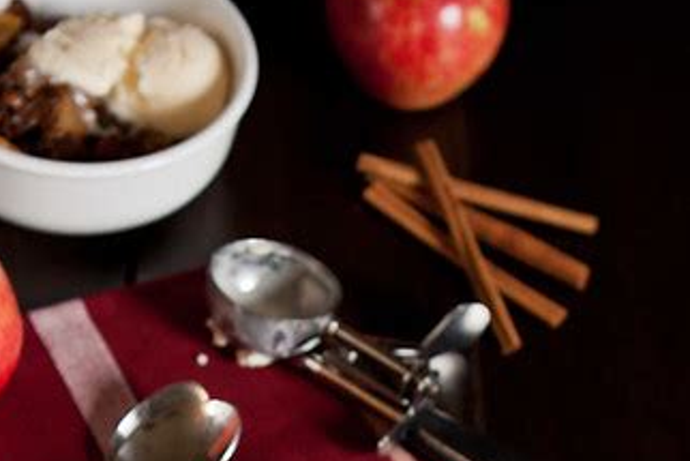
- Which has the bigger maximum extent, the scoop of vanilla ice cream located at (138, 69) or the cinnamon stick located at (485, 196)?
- The cinnamon stick.
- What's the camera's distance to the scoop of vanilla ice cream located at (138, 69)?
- 95.6 cm.
